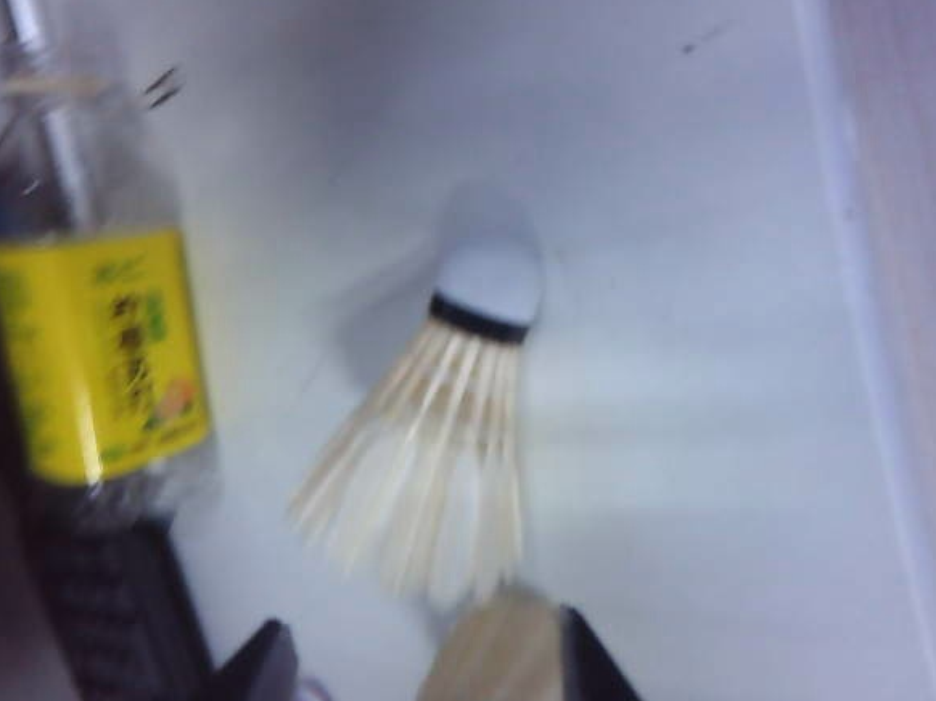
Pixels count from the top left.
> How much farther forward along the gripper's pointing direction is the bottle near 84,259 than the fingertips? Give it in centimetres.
17 cm ahead.
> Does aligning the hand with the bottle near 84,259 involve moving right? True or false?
False
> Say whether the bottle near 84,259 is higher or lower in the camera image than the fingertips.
The bottle near 84,259 is higher in the camera image.
